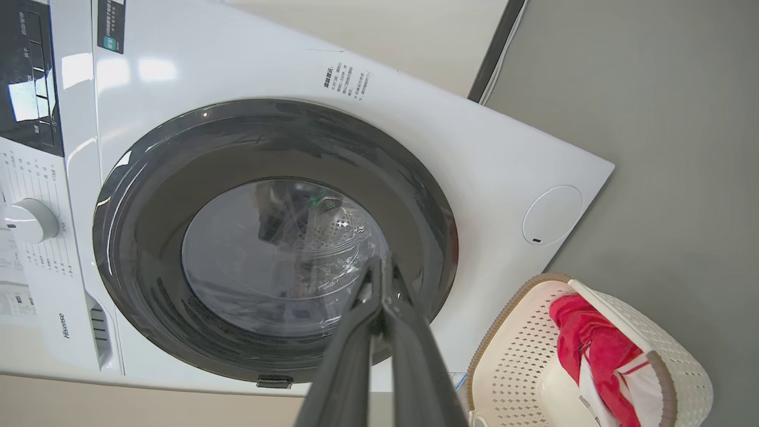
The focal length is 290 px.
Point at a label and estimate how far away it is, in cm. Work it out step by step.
Pixel: (346, 77)
Opposite edges: (326, 72), (368, 86)
Size in pixels = sqrt((368 - 326)**2 + (86 - 72)**2) = 44 px
Real size ~ 4.7 cm
Depth = focal length * real size / size in pixels = 290 * 4.7 / 44 = 31.0 cm
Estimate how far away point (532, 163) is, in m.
0.387
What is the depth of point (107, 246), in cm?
33.2
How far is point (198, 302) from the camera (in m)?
0.427
